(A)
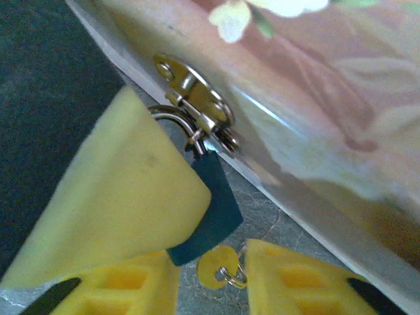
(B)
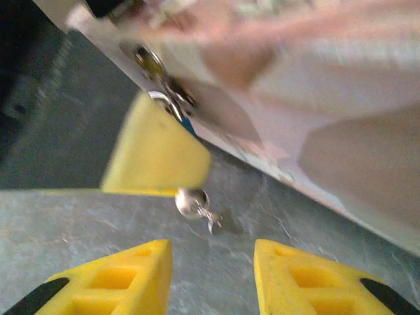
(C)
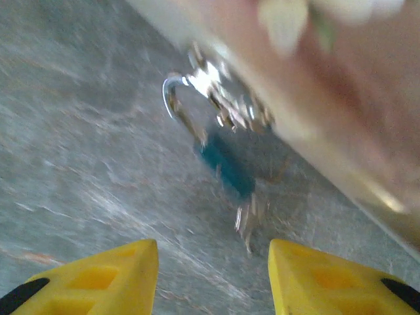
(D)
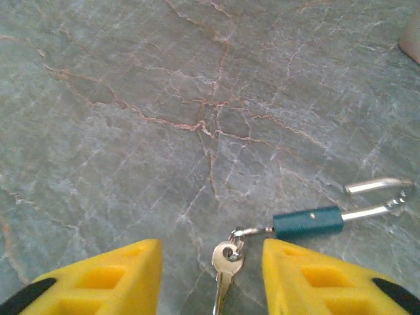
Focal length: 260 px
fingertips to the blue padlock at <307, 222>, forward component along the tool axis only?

1.3 centimeters

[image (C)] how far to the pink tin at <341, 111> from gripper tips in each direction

Right by 5.8 centimeters; up by 3.9 centimeters; forward by 4.5 centimeters

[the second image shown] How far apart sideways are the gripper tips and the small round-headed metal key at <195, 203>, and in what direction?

Left by 0.8 centimeters

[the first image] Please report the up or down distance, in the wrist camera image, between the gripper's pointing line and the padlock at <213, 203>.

Up by 3.1 centimeters

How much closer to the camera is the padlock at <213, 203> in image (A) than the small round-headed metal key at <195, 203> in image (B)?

4.2 centimeters

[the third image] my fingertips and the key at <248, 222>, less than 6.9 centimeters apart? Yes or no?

Yes

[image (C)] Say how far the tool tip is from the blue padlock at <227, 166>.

4.6 centimeters

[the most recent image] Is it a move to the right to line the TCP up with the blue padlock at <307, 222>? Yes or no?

Yes

